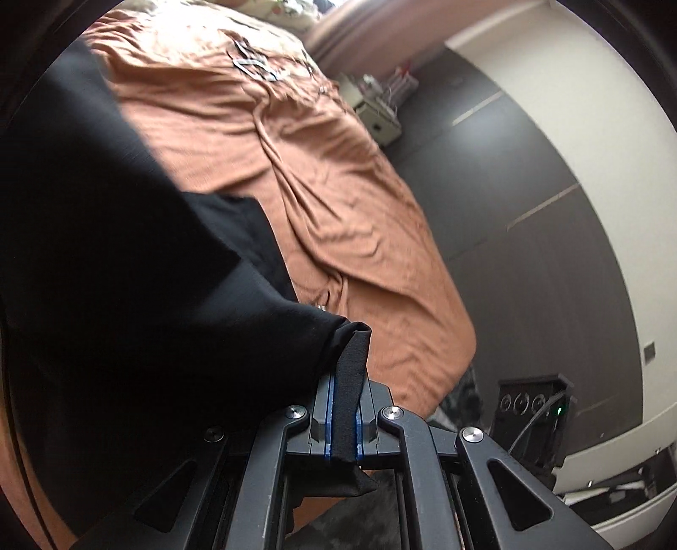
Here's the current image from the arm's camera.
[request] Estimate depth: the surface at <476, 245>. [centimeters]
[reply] about 125.2 cm
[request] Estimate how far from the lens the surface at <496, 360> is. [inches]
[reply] about 48.2 in
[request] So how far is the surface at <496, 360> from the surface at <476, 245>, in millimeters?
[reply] about 645 mm
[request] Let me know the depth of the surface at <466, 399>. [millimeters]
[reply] about 1242 mm
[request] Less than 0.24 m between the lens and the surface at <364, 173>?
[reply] no
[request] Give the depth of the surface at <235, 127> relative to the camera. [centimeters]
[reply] about 30.0 cm
